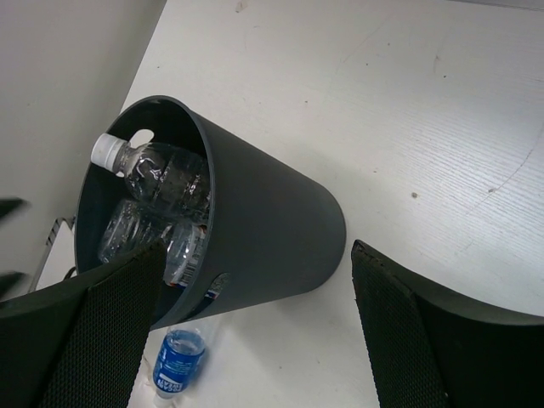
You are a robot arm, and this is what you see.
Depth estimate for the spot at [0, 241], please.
33.6 inches

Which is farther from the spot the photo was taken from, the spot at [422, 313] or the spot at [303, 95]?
the spot at [303, 95]

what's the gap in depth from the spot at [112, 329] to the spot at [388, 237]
11.2 inches

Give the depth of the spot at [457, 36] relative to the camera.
14.7 inches

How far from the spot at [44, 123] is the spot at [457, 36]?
33.8 inches

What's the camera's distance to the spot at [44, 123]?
30.9 inches

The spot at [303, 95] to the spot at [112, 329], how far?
17.6 inches

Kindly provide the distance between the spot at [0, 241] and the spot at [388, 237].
38.0 inches

